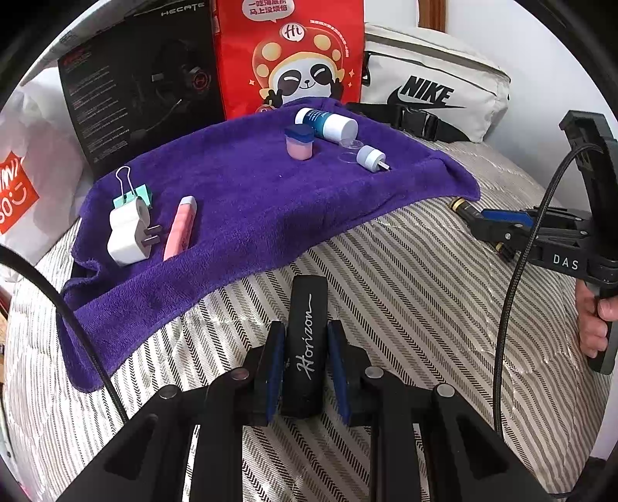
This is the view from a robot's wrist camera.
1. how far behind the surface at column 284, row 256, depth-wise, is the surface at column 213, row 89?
roughly 85 mm
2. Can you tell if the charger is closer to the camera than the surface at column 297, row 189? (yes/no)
yes
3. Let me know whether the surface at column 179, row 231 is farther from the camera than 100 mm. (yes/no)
yes
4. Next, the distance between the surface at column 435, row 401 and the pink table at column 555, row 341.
pink table not visible
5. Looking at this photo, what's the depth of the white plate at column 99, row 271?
no white plate visible
